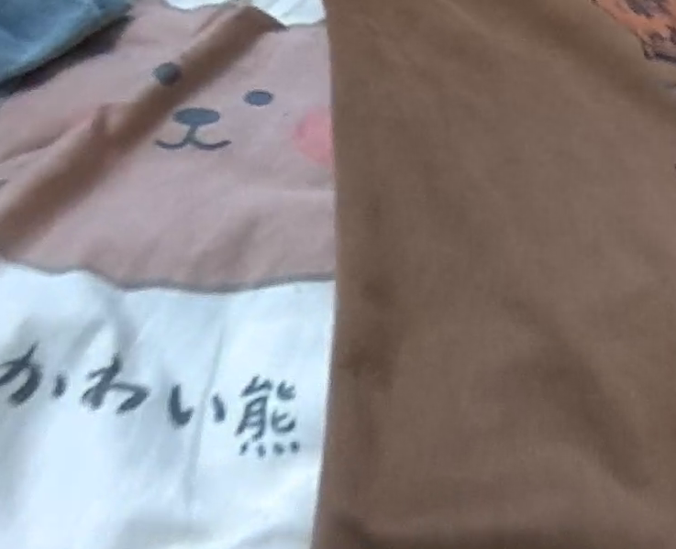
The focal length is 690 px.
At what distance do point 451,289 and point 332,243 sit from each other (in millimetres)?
46

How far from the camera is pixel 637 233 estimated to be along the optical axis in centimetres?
26.1

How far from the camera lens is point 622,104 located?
30.3 cm

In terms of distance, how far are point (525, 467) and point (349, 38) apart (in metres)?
0.199

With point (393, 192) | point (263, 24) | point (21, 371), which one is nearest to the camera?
point (21, 371)

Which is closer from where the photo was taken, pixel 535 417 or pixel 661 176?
pixel 535 417

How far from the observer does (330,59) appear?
29.0cm

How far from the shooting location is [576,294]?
9.53 inches

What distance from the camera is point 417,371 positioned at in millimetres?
220

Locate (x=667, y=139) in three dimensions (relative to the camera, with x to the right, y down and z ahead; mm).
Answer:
(159, -71, 296)

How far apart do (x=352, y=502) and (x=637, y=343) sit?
4.90 inches

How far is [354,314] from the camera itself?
0.747 feet

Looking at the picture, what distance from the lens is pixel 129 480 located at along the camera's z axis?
0.189m

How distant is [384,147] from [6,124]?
154 millimetres

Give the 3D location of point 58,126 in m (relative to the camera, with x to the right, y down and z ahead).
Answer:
(-0.110, -0.065, 0.256)

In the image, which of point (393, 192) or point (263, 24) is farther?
point (263, 24)

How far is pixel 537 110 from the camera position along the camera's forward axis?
0.949 ft

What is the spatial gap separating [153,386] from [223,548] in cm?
5.7

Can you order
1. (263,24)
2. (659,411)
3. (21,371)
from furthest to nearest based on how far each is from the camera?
(263,24)
(659,411)
(21,371)

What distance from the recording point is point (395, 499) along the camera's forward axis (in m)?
0.197

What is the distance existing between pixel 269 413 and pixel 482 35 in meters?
0.212

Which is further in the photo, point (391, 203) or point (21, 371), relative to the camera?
point (391, 203)

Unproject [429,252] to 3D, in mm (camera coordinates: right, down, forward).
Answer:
(33, -9, 244)
